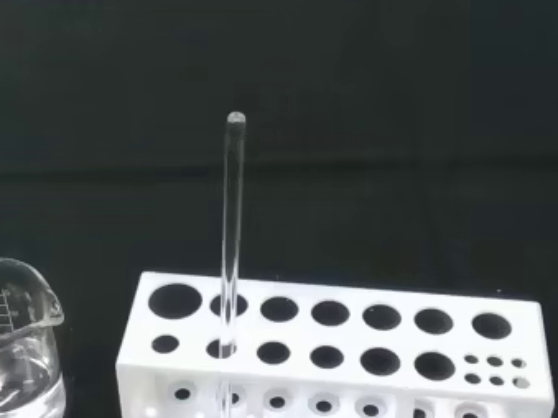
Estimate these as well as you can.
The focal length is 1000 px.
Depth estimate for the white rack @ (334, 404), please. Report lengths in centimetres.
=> 53.2 centimetres
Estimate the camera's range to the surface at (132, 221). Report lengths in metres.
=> 0.741 metres
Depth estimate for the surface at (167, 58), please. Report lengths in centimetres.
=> 91.0 centimetres
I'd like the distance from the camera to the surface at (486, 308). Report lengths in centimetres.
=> 56.0 centimetres
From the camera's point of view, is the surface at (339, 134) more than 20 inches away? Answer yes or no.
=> yes
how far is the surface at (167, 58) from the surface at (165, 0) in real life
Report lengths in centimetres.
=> 10.3 centimetres
